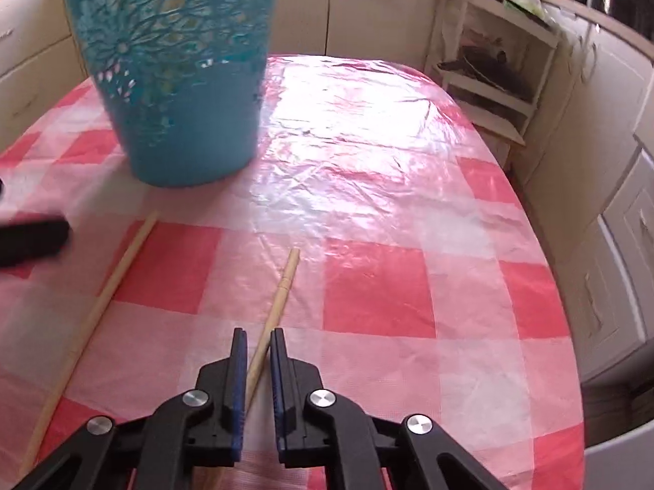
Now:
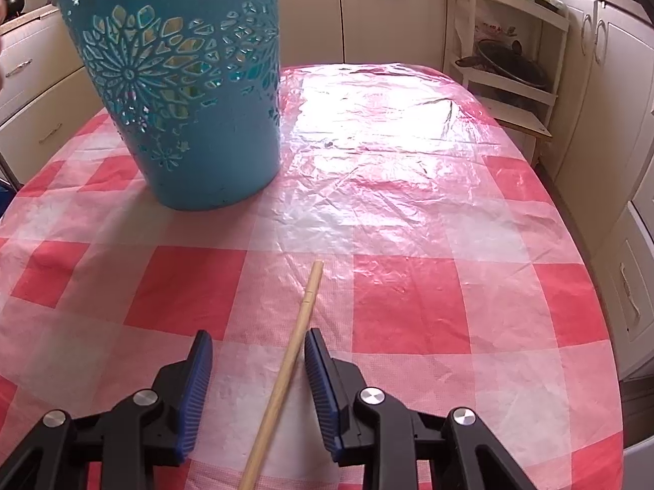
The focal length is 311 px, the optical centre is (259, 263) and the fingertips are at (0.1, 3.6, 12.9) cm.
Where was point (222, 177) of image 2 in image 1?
[202, 156]
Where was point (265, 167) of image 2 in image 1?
[244, 149]
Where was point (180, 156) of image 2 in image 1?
[164, 132]
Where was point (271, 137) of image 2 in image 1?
[253, 120]
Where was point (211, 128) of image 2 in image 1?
[197, 106]
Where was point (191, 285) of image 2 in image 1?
[166, 260]
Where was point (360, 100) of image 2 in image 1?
[340, 92]
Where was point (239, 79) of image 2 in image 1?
[230, 61]
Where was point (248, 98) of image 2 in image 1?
[236, 81]
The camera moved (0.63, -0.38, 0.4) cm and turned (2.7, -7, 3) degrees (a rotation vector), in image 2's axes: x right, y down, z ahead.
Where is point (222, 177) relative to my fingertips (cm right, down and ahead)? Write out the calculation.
In image 1: (202, 156)
Lens distortion: too large to triangulate
Depth: about 18.0 cm
Right of the camera = (x - centre x) * depth / focal length = (222 - 259) * 18.0 / 311 = -2.1 cm
Down from the camera = (y - centre y) * depth / focal length = (177 - 263) * 18.0 / 311 = -5.0 cm
Offset = (right, down, depth) - fingertips = (-2.1, -5.0, 18.0) - (0.1, 3.6, 12.9) = (-2.2, -8.6, 5.1) cm
Is that point where the fingertips would close? no
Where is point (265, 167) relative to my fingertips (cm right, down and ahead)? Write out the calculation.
In image 1: (244, 149)
Lens distortion: too large to triangulate
Depth: about 19.3 cm
Right of the camera: about 0.4 cm
Down from the camera: about -6.2 cm
Offset = (right, down, depth) - fingertips = (0.4, -6.2, 19.3) - (0.1, 3.6, 12.9) = (0.3, -9.8, 6.4) cm
Is that point where the fingertips would close? no
